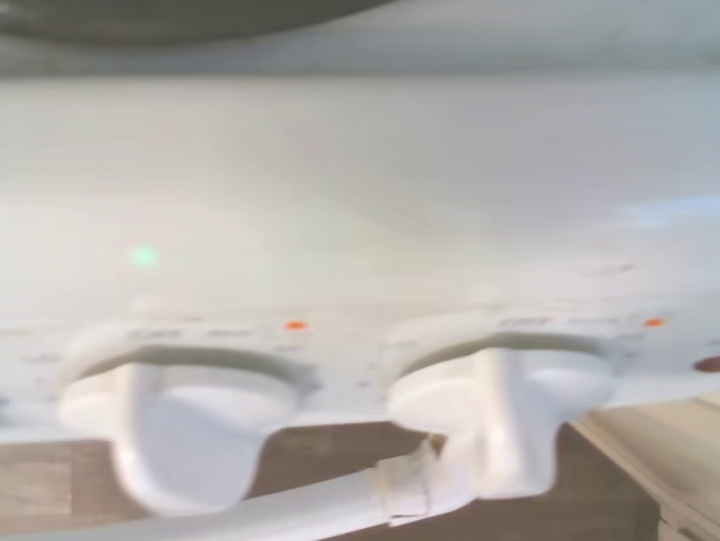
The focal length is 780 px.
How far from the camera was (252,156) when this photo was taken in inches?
4.59

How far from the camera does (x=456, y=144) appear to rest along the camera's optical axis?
4.66 inches

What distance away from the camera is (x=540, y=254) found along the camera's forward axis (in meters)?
0.128

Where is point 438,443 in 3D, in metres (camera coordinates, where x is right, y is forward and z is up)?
(0.027, 0.270, -0.059)

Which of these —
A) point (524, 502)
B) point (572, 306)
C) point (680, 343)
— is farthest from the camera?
point (524, 502)

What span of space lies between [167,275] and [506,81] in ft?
0.202

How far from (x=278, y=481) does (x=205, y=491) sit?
2.991 ft

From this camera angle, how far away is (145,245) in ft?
0.398

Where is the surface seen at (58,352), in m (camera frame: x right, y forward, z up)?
(-0.058, 0.151, -0.016)

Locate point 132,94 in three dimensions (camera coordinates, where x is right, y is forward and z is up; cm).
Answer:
(-3.3, 11.4, 2.6)

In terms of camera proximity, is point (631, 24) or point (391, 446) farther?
point (391, 446)

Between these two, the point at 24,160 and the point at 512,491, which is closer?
the point at 24,160

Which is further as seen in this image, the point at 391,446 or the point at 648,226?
the point at 391,446

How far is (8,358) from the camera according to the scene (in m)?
0.152

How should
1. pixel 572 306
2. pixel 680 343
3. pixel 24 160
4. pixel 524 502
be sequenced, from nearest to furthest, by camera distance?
pixel 24 160 → pixel 572 306 → pixel 680 343 → pixel 524 502

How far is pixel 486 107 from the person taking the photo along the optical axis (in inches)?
4.66

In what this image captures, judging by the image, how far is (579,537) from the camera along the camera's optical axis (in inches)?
41.42

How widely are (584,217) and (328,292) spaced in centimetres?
4.4

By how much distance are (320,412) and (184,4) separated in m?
0.111

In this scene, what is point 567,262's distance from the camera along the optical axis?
12.9cm

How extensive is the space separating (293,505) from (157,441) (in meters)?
0.120

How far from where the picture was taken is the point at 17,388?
0.168m

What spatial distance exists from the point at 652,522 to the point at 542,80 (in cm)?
107.0
